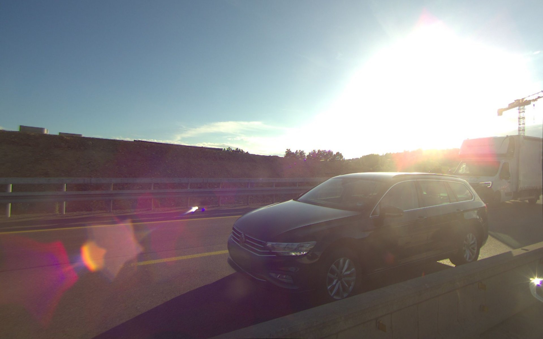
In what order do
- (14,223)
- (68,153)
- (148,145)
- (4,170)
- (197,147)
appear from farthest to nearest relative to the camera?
(197,147), (148,145), (68,153), (4,170), (14,223)

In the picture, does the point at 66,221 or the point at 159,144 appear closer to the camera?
the point at 66,221

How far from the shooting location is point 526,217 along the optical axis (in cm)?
926

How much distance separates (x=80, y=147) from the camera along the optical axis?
1617cm

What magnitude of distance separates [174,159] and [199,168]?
1700 mm

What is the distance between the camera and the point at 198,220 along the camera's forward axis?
7.83 m

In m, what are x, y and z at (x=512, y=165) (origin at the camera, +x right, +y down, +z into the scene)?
(11.53, -0.30, 13.43)

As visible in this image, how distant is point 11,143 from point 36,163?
221 centimetres

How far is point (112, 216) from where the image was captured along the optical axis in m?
8.56

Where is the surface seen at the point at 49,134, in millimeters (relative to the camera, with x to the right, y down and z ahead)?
(-13222, -2090, 16412)

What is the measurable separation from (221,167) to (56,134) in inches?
412

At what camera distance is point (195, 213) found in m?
9.10

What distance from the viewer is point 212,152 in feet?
67.0

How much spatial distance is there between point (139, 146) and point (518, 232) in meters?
18.9

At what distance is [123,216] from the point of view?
845 cm

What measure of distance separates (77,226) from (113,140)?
1277 cm

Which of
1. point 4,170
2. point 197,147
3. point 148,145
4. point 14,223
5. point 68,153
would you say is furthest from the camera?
point 197,147

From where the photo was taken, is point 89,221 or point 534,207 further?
point 534,207

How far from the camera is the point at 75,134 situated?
18.1 meters

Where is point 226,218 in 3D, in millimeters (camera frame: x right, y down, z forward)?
(-1429, 1363, 8385)

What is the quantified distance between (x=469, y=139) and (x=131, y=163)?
62.4 feet

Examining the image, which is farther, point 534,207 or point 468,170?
point 468,170

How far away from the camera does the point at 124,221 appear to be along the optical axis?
7712mm
